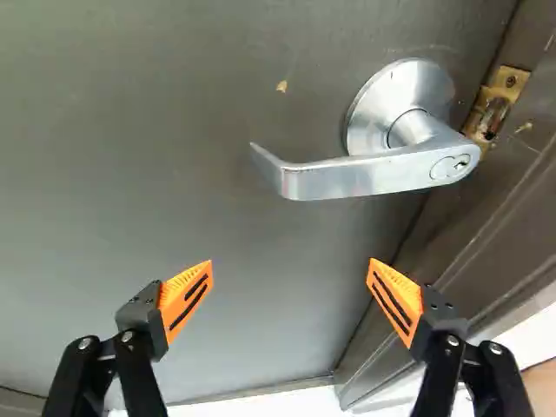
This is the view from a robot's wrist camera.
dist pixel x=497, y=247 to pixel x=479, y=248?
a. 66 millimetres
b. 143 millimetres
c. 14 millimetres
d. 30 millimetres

c.

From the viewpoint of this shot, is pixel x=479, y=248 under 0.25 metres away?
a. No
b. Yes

b.

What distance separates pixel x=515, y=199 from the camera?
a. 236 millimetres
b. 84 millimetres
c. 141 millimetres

c.

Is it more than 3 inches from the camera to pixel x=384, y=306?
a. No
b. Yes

b.

